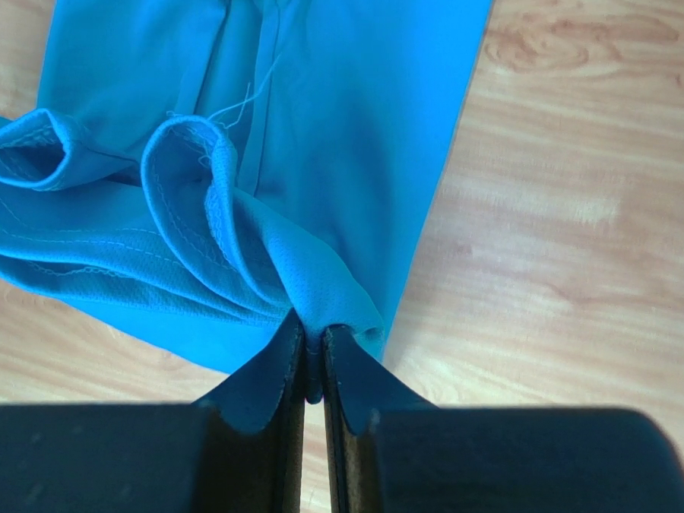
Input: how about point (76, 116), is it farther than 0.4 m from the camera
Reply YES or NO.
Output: NO
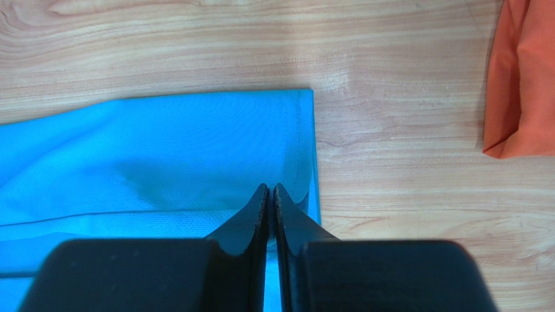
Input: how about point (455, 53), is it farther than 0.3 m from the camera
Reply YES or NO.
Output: NO
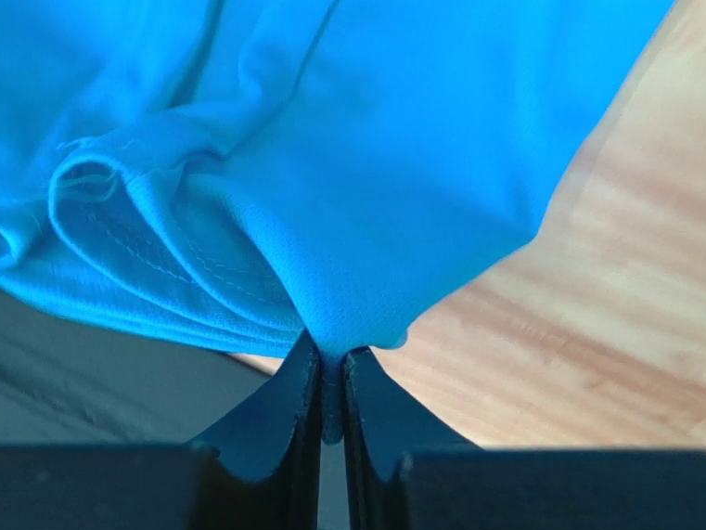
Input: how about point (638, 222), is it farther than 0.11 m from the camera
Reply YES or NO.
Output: YES
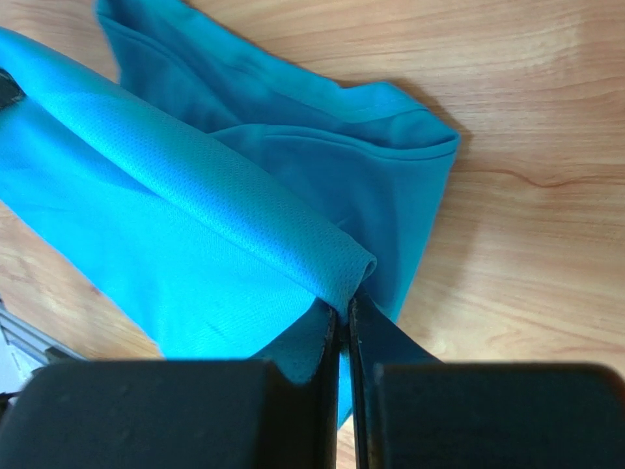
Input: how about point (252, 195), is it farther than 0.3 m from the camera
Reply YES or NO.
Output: NO
